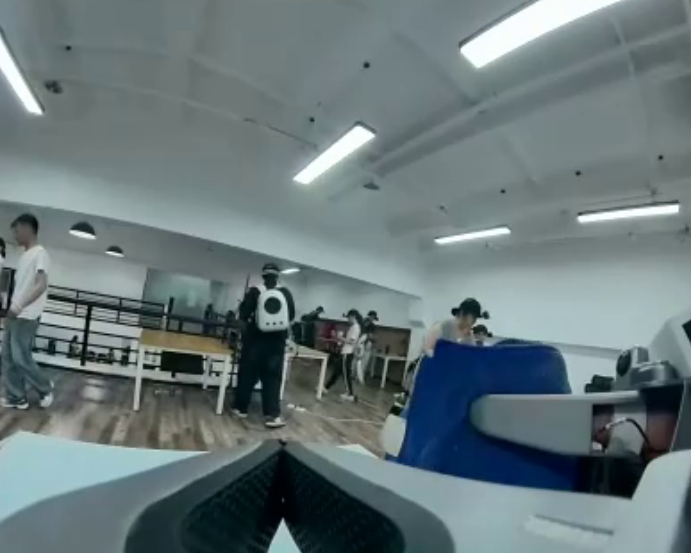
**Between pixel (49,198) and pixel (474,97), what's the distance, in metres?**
4.91 m

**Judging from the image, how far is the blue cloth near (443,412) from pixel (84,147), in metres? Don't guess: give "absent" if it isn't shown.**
4.43 m

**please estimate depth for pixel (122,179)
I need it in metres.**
2.70 m

